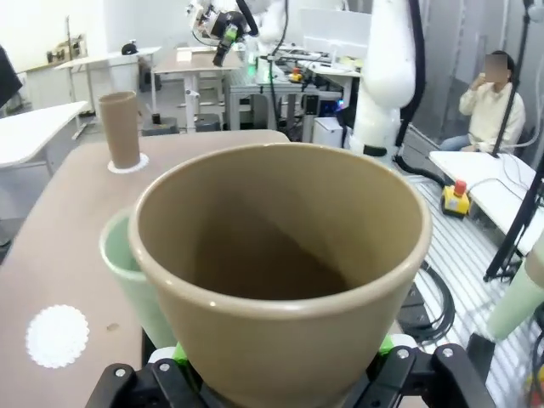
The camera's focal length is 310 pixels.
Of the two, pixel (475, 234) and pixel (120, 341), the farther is pixel (475, 234).
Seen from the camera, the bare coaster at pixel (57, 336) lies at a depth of 11.6 inches.
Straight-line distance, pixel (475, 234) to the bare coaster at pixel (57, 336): 38.1 inches.
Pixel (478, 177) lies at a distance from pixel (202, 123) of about 72.8 inches.
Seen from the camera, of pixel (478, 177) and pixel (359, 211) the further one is pixel (478, 177).
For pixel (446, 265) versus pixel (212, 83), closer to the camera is pixel (446, 265).
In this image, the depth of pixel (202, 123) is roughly 85.8 inches.
